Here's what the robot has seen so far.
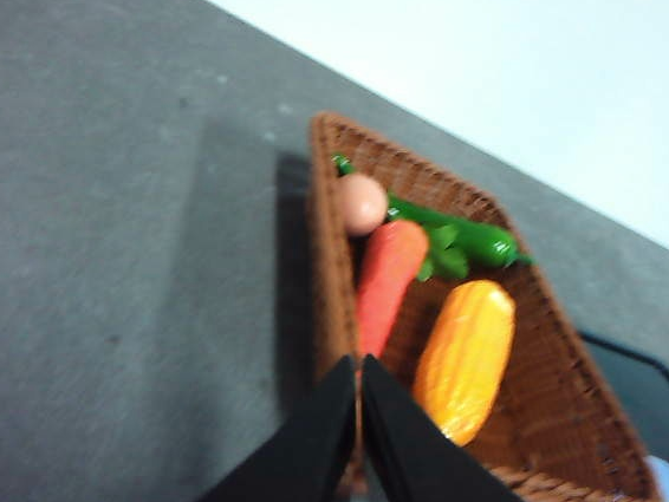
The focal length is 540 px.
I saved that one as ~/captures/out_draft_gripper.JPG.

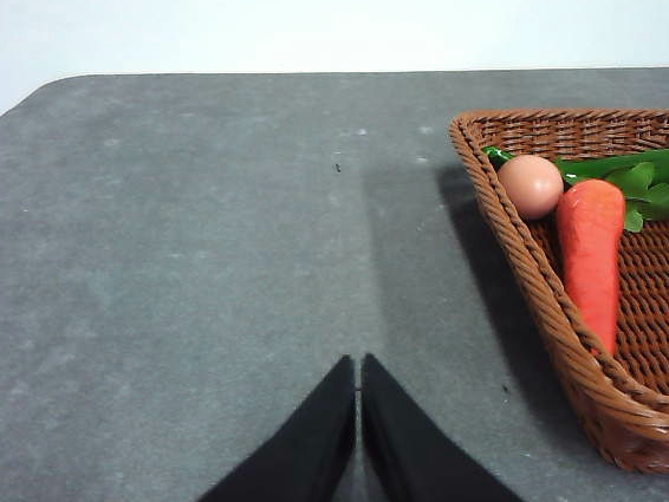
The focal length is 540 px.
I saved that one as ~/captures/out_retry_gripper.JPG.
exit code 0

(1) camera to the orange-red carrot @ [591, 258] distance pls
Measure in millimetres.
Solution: 286
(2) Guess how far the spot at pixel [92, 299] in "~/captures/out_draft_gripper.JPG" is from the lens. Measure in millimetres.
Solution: 260
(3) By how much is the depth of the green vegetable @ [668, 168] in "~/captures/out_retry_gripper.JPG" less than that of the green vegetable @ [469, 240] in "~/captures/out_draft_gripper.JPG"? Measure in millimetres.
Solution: 57
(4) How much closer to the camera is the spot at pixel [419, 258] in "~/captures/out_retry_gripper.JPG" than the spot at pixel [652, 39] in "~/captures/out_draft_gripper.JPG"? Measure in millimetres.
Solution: 398
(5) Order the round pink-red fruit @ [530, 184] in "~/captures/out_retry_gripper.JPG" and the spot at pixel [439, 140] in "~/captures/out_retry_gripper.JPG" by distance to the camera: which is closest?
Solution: round pink-red fruit @ [530, 184] in "~/captures/out_retry_gripper.JPG"
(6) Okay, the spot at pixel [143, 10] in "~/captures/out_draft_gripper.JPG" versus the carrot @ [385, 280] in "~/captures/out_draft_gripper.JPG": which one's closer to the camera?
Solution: carrot @ [385, 280] in "~/captures/out_draft_gripper.JPG"
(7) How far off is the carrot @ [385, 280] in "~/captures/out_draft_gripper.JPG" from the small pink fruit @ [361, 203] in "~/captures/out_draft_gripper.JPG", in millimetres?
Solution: 72
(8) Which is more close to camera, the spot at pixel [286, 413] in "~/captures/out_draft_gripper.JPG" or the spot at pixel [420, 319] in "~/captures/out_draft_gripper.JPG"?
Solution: spot at pixel [286, 413] in "~/captures/out_draft_gripper.JPG"
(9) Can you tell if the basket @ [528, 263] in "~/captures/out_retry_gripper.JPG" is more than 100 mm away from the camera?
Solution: Yes.
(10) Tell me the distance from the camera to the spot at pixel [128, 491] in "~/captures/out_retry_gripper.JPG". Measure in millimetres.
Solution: 228
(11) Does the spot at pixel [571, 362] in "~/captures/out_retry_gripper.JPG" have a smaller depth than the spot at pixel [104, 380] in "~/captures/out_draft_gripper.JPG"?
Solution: Yes.
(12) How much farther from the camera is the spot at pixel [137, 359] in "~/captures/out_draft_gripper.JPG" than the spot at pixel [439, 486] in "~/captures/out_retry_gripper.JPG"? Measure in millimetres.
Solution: 177
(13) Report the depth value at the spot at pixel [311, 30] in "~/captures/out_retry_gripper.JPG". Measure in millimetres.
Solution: 684
